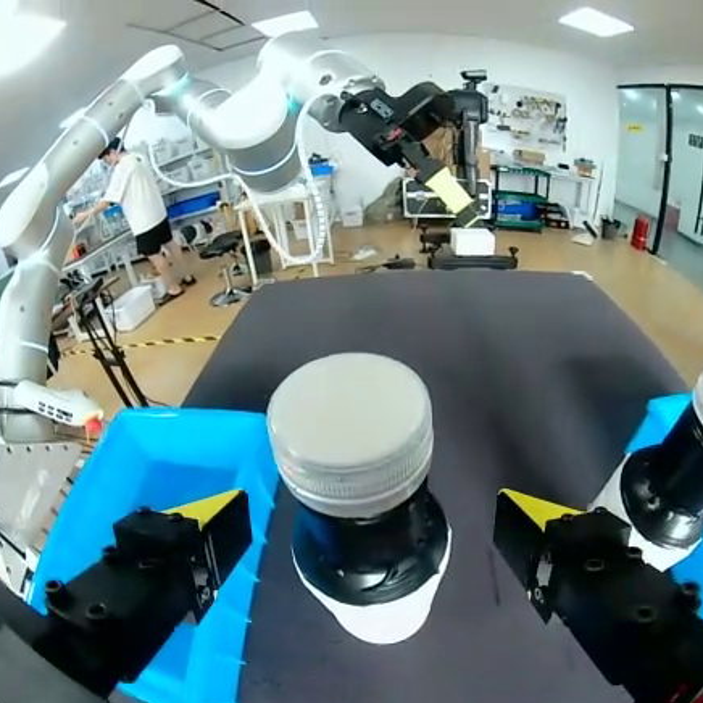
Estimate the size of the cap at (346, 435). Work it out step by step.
Actual size ~ 3.7 cm
Endpoints: (270, 435), (432, 435)
Apparent size = 432 - 270 = 162 px
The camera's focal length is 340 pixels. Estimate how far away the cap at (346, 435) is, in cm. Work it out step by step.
Depth = focal length * actual size / apparent size = 340 * 3.7 / 162 = 7.8 cm
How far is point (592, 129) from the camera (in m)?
2.961
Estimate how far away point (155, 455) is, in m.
0.287
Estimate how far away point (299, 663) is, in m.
0.164
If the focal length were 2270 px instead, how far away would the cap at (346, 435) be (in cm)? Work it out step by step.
Depth = focal length * actual size / apparent size = 2270 * 3.7 / 162 = 51.8 cm
